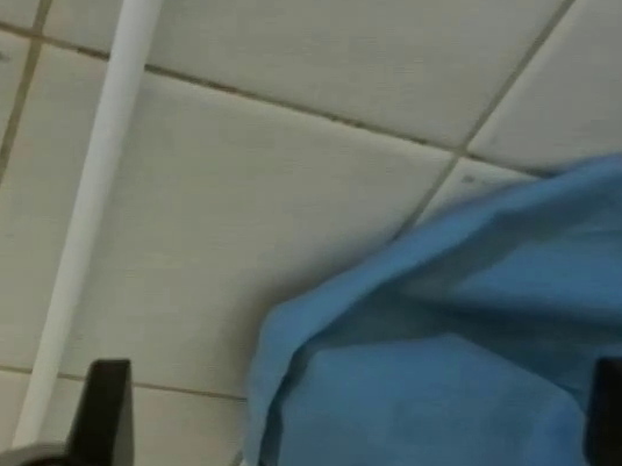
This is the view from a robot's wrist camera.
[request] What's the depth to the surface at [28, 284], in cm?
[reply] About 22.5 centimetres
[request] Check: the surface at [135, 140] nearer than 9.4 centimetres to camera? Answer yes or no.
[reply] No
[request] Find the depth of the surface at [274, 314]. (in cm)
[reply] About 24.1 centimetres
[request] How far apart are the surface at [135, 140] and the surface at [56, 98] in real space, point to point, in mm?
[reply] About 22 millimetres
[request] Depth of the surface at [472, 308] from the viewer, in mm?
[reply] About 248 millimetres
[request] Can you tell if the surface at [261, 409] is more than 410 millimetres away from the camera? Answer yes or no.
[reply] No
